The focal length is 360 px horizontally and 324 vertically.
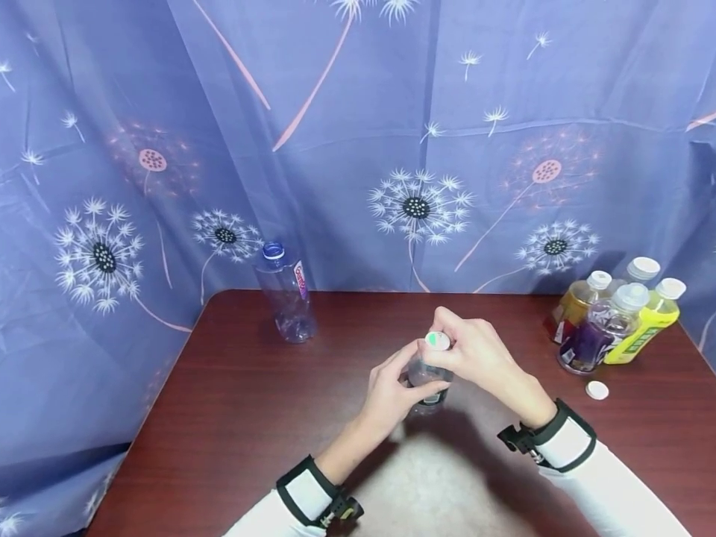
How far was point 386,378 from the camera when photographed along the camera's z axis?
1.517 ft

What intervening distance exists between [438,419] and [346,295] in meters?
0.357

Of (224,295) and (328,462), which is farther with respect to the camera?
(224,295)

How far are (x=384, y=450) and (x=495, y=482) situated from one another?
0.168 metres

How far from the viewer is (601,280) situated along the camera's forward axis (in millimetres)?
553

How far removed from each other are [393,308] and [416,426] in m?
0.289

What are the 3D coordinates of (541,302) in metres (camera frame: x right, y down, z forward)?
(0.402, 0.084, 0.756)

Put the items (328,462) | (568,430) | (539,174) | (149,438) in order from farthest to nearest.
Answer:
1. (149,438)
2. (539,174)
3. (328,462)
4. (568,430)

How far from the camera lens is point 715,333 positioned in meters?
0.600

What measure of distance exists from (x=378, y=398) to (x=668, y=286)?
453mm

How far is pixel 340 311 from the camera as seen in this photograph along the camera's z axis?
782 millimetres

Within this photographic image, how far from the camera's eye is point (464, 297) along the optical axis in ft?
2.597

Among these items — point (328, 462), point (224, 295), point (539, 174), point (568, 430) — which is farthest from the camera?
point (224, 295)

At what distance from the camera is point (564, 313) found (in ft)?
2.037

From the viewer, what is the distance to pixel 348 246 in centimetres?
68.2

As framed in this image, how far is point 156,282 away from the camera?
0.650m

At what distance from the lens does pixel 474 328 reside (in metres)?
0.415

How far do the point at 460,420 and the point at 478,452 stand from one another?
56 millimetres

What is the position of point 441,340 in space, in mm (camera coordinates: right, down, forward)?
(105, 101, 443)

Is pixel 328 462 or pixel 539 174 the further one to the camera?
pixel 539 174

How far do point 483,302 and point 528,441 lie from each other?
42.2 cm

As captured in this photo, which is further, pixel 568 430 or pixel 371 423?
pixel 371 423

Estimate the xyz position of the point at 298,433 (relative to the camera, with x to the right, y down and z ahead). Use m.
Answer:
(-0.097, 0.298, 0.586)
